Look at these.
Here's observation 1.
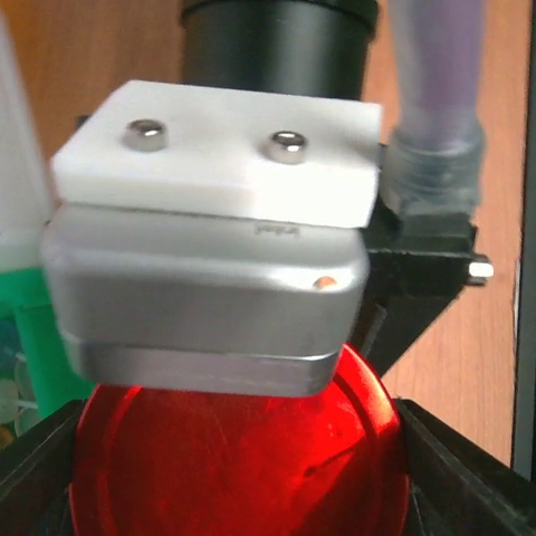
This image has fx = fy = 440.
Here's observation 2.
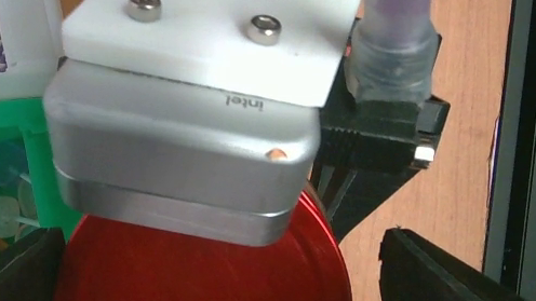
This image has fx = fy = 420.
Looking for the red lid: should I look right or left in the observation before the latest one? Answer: Left
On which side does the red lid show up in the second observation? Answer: Left
